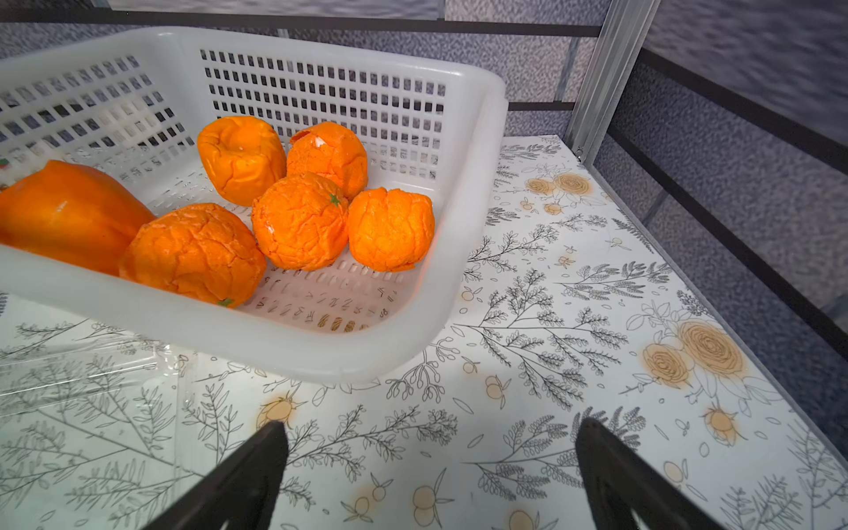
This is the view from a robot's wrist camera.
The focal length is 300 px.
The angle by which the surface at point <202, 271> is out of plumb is 20 deg.
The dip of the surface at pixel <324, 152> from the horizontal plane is 45 deg.
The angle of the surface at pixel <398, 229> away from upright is 47 deg.
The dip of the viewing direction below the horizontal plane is 46 deg.
